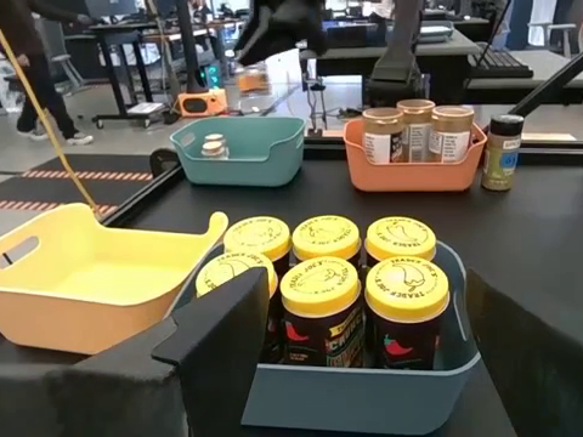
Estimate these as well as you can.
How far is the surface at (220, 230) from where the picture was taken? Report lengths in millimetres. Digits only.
382

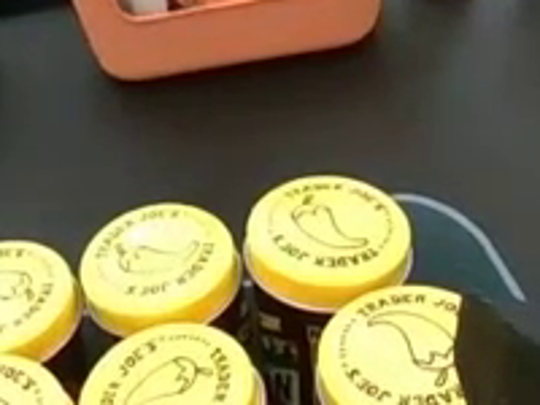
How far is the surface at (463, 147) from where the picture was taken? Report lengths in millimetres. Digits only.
483

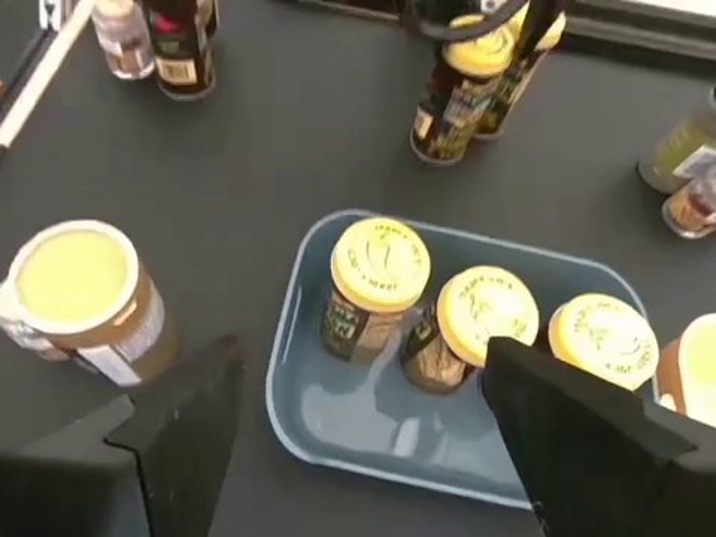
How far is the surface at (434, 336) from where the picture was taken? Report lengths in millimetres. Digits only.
265

